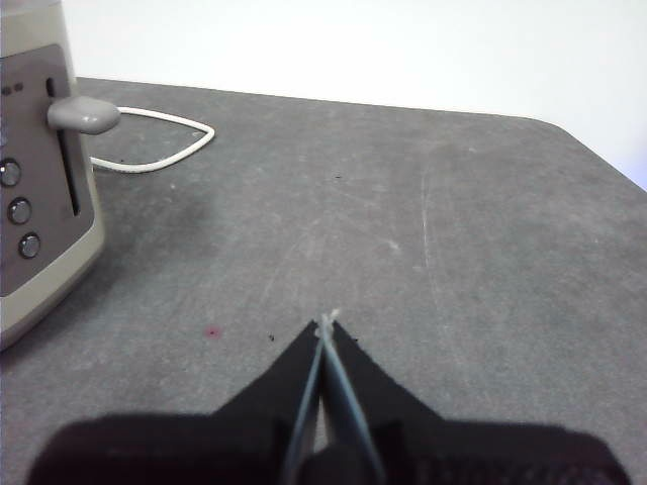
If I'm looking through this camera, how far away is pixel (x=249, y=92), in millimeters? 699
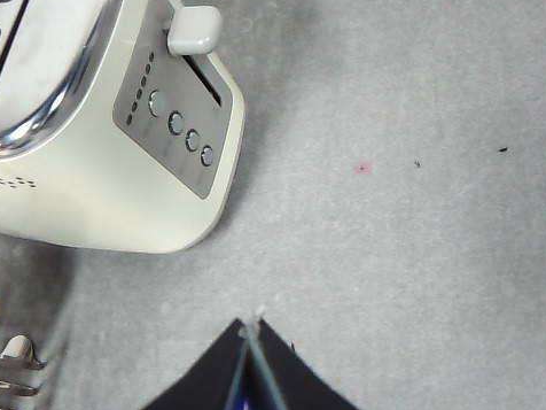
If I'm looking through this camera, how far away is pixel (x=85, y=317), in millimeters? 390
